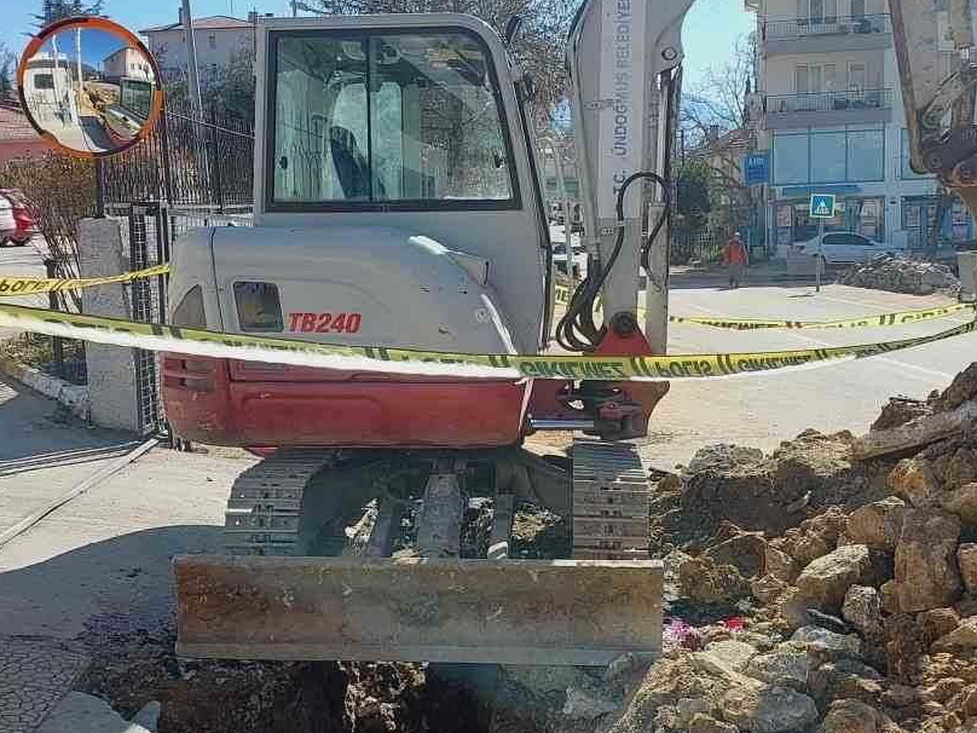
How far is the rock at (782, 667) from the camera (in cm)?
444.9
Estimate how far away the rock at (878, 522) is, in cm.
518.4
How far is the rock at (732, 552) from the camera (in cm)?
602.3
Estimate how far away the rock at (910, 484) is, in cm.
541.0
